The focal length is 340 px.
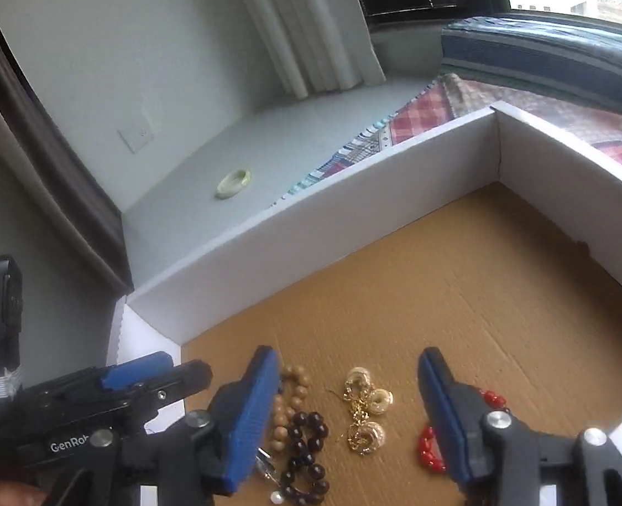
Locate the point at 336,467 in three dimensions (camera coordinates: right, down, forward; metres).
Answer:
(0.016, 0.166, 0.226)

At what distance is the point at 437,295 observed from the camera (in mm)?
295

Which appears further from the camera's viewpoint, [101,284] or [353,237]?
[101,284]

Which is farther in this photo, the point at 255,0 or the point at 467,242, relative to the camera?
the point at 255,0

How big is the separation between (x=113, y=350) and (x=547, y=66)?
0.73m

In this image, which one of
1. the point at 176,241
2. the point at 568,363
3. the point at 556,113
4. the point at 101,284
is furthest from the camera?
the point at 101,284

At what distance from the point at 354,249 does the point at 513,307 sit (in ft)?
0.59

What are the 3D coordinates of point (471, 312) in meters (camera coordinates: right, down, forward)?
(0.139, 0.051, 0.268)

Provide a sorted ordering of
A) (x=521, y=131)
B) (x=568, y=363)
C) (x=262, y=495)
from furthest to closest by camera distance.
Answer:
(x=521, y=131) > (x=262, y=495) > (x=568, y=363)

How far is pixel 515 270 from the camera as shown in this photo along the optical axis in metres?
0.27

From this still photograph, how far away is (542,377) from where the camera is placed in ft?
0.66

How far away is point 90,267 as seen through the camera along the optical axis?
2.399 ft

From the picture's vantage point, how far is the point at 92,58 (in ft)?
2.15

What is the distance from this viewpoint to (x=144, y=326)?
1.091 ft

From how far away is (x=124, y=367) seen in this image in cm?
20.5

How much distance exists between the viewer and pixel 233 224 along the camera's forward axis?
547 mm

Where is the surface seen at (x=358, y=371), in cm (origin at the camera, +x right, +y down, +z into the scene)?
(3.9, 10.0, 27.4)

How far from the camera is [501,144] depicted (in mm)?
322

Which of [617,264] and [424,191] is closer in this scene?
[617,264]

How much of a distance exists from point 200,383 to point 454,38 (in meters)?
0.71

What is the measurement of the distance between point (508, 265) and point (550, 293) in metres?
0.05

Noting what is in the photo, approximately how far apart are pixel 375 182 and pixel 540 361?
22.3 cm

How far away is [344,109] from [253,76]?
15.52 inches
